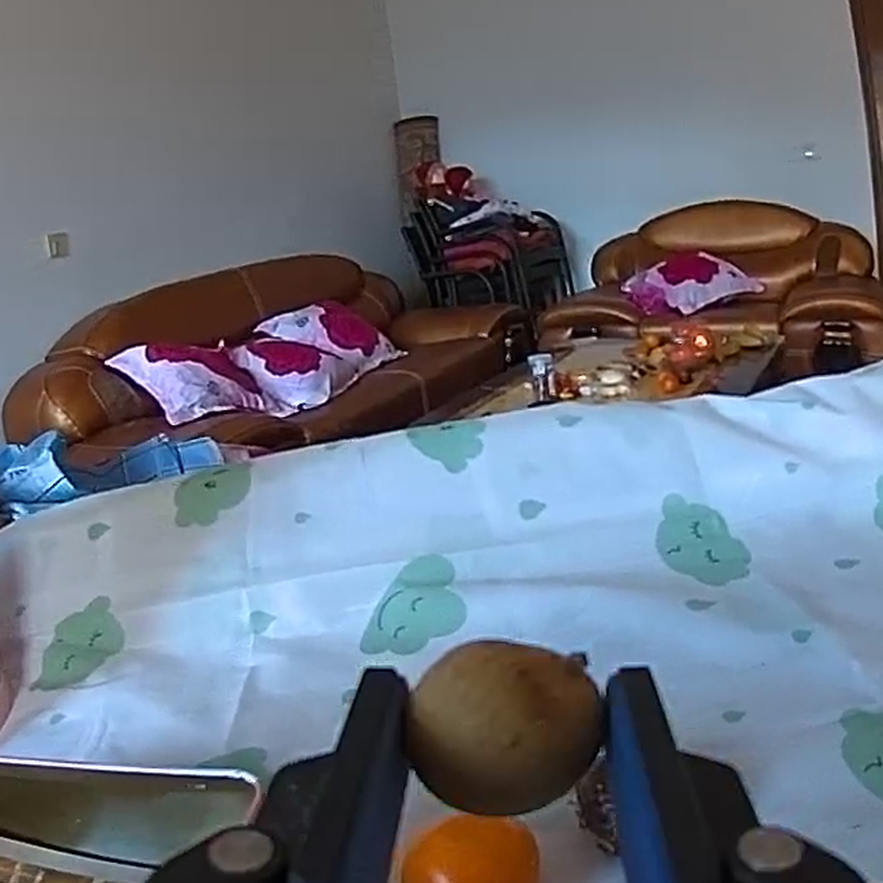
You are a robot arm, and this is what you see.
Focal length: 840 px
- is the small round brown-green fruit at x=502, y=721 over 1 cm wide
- yes
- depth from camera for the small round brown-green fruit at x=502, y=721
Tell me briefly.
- The camera is separated from the small round brown-green fruit at x=502, y=721 by 10.4 cm.
